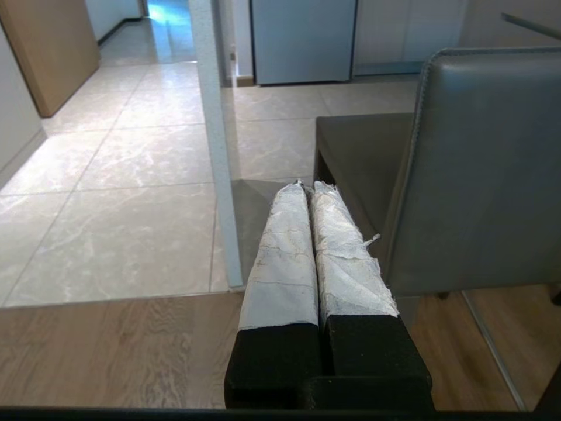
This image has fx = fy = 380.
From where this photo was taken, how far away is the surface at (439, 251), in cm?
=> 39.9
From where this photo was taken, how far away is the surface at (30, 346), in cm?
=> 100.8
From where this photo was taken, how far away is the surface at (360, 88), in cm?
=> 247.8
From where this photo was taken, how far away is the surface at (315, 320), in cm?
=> 8.3
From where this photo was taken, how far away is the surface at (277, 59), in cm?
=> 246.3
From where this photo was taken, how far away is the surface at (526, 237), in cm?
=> 39.7
